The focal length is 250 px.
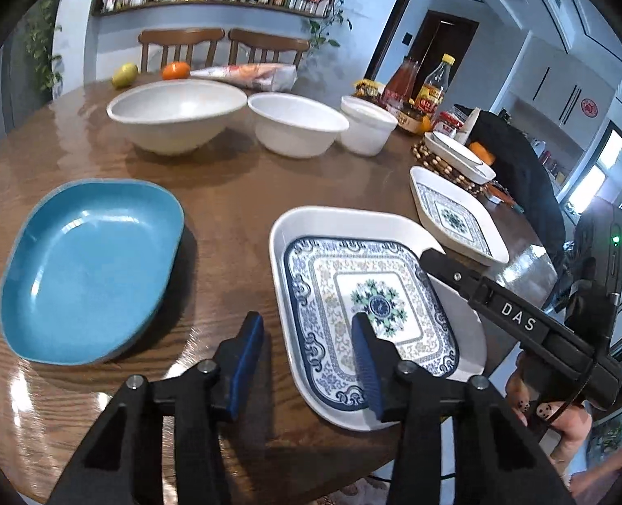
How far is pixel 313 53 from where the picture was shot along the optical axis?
3.809ft

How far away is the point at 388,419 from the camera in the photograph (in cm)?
6.3

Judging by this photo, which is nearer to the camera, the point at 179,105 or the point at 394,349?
the point at 394,349

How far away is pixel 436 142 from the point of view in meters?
0.38

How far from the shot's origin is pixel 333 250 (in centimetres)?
17.8

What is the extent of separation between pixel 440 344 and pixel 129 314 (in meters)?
0.20

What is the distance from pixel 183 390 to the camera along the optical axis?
6.3cm

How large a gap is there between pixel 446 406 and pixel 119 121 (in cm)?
25.6

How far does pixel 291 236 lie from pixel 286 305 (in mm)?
52

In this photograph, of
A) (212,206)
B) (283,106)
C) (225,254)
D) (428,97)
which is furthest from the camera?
(428,97)

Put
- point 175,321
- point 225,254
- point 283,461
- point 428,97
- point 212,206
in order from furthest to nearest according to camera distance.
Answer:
point 428,97 → point 212,206 → point 225,254 → point 175,321 → point 283,461

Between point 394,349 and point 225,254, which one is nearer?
point 394,349

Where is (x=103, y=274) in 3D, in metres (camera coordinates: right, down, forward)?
(-0.124, 0.012, 0.111)

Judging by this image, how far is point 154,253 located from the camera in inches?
5.19

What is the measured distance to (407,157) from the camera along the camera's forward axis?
38.3 centimetres

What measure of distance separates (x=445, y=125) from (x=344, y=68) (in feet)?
4.08

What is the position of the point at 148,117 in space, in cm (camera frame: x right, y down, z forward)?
(-17.7, -14.8, 20.1)

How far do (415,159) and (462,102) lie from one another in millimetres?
2722

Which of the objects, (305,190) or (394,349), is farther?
(305,190)

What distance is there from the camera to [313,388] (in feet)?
0.37

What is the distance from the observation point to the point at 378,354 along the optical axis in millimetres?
87

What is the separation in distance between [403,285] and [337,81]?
1.68m

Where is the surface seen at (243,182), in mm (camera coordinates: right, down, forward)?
(-58, -61, 206)
